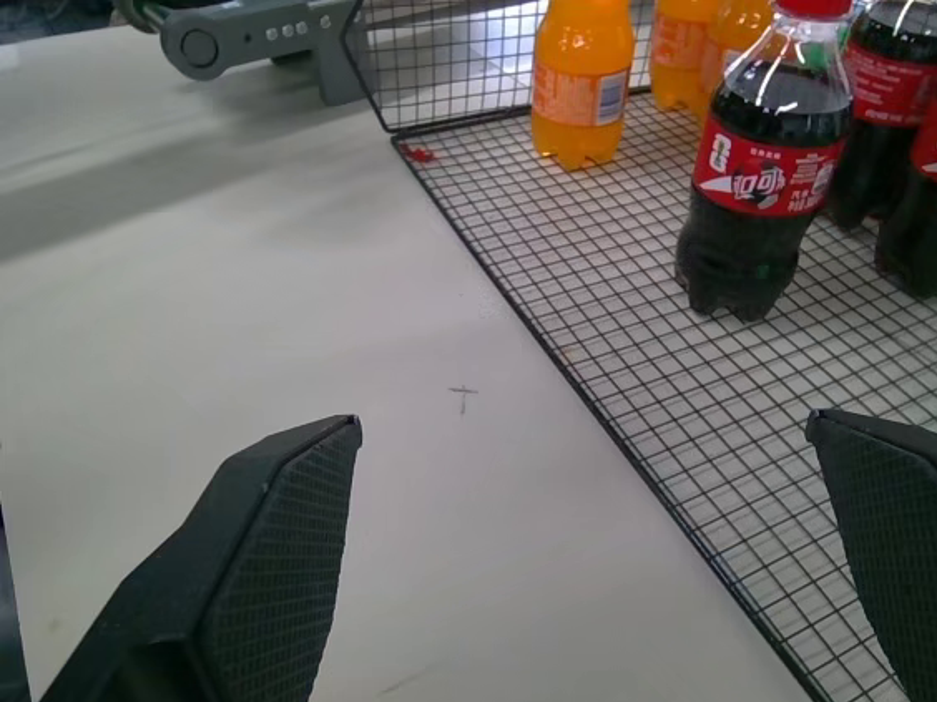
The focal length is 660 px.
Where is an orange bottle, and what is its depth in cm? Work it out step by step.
Location: (585, 42)
Endpoints: (535, 82), (626, 86)
Size in the image = √((626 − 535)² + (86 − 82)²) = 91 px
Physical size ≈ 5.6 cm
Distance from the camera = focal length × physical size / size in the image = 660 × 5.6 / 91 = 40.6 cm
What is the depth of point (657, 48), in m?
0.48
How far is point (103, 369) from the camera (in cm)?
30.1
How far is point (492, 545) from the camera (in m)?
0.25
